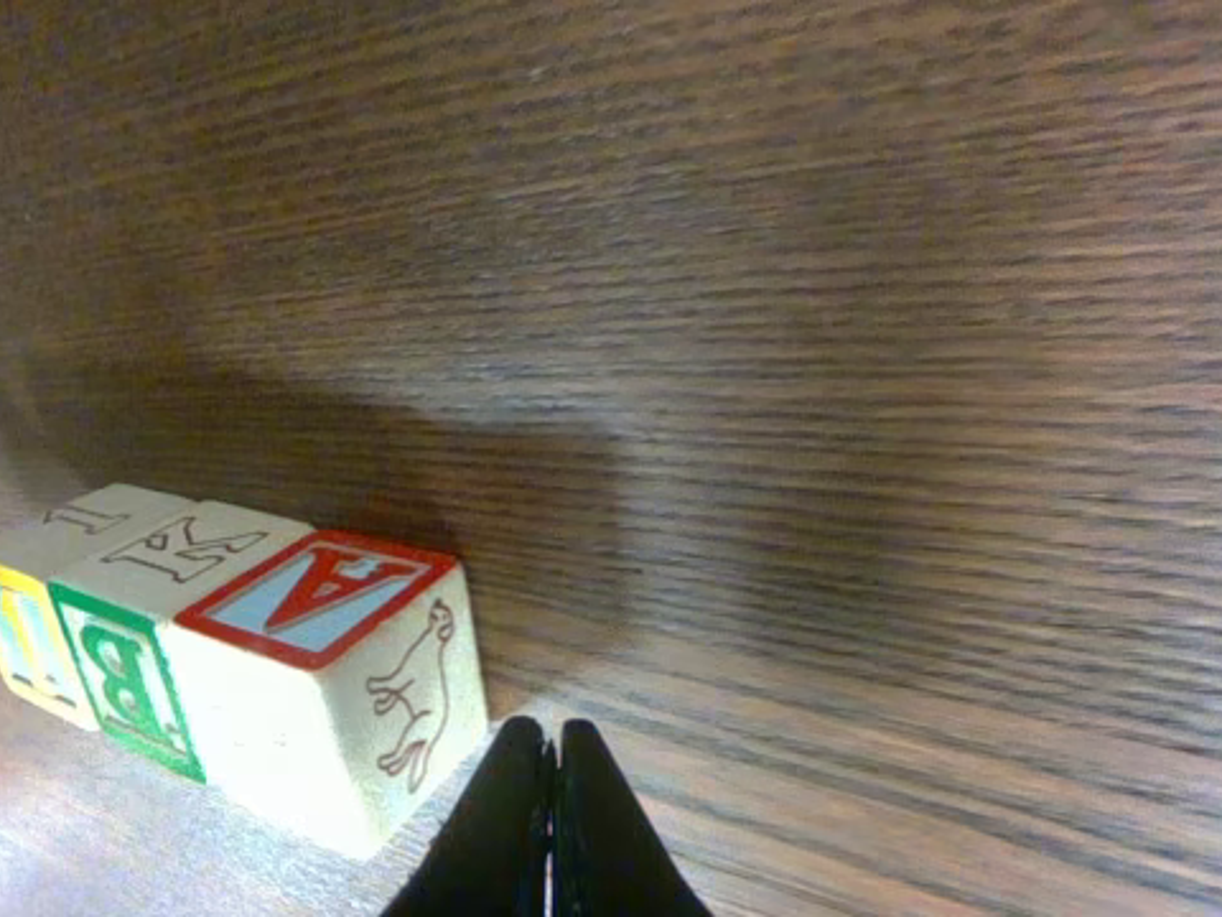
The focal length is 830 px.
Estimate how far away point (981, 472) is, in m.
0.078
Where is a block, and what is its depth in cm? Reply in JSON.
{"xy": [324, 653], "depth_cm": 10.0}
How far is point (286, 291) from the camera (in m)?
0.119
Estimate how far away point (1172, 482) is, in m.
0.071
